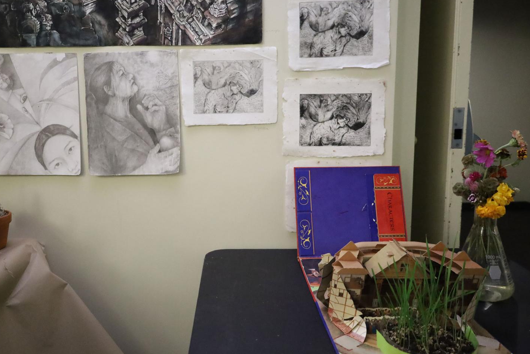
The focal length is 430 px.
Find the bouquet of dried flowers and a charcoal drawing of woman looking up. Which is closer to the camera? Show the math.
Bouquet of dried flowers: pixel (490, 176), depth ≈ 87.0 cm
Charcoal drawing of woman looking up: pixel (129, 126), depth ≈ 112.6 cm
Comparison: 87.0 < 112.6
Closer to the camera: bouquet of dried flowers
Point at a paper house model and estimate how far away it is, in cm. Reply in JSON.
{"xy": [378, 267], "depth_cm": 77.0}
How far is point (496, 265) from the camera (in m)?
0.864
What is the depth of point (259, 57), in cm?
109.7
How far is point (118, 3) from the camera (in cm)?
108.8
